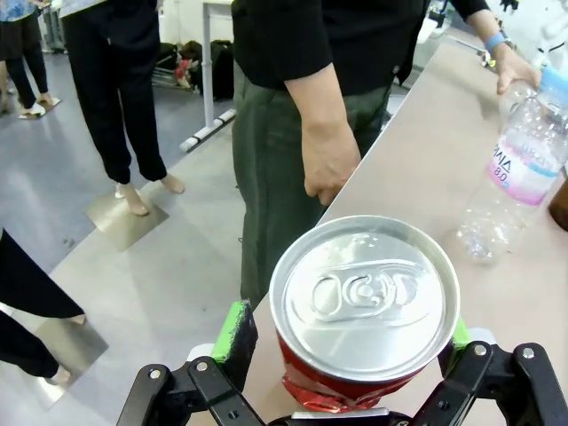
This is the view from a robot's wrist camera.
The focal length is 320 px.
The surface at <321, 232> is at a depth of 3.8 in.
Of the red can at pixel <364, 297> and the surface at <203, 170>, the camera is closer to the red can at pixel <364, 297>.
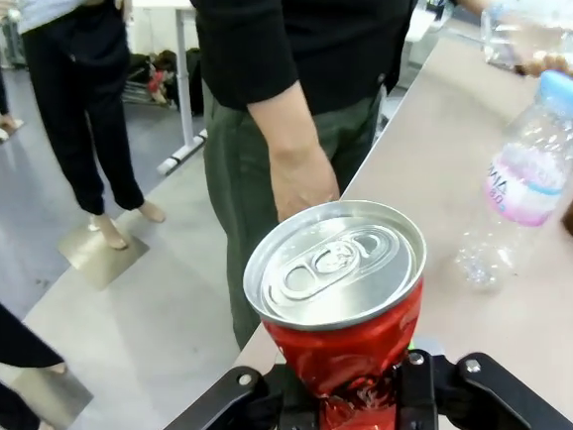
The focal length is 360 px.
The red can at pixel <340, 301> is at a depth of 3.4 in.
Of the surface at <167, 187> and the surface at <445, 183>, the camera is closer to the surface at <445, 183>.
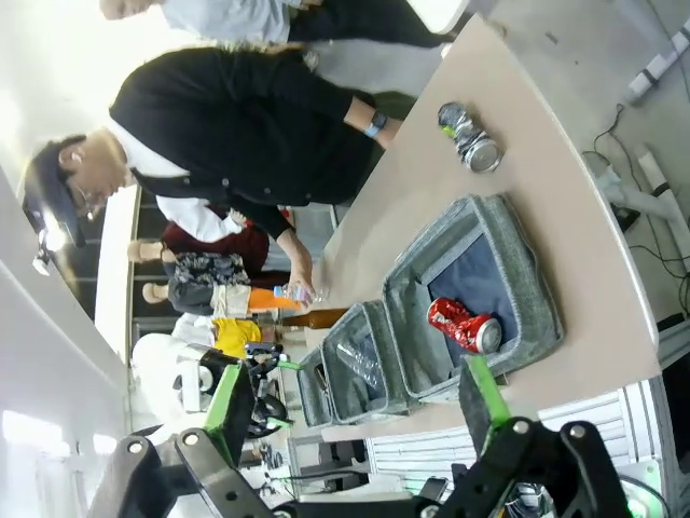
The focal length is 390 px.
The basket at pixel <539, 291> is at a depth of 16.9 in.
Of the red can at pixel <464, 324> and the surface at <12, 237>, the camera is closer to the red can at pixel <464, 324>.
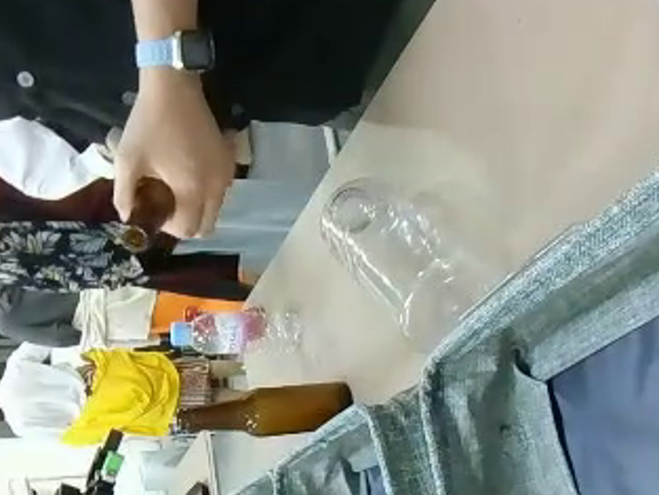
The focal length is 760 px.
The basket at pixel <491, 468> is at a depth of 18.8 in.
Of the surface at <441, 350> and the surface at <150, 276>, the camera is closer to the surface at <441, 350>.
